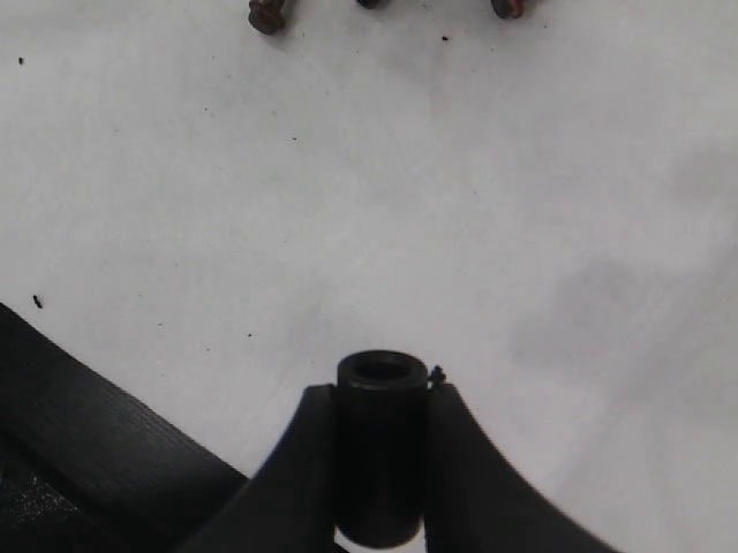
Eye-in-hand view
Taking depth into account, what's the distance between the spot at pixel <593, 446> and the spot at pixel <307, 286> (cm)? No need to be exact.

16

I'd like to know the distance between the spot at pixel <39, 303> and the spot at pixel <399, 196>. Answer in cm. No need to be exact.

21

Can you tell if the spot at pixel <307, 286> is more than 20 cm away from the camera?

yes

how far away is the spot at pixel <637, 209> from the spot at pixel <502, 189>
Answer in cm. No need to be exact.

7

